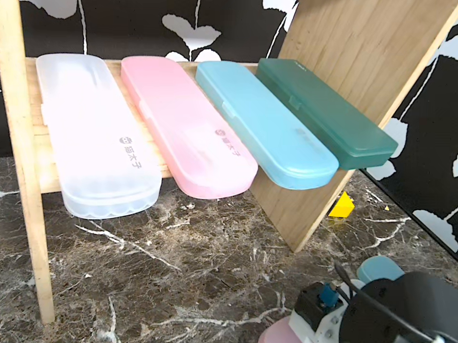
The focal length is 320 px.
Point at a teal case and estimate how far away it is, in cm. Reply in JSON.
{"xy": [360, 145], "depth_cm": 32.7}
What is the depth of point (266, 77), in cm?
42.5
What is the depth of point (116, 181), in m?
0.231
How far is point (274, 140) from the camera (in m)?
0.313
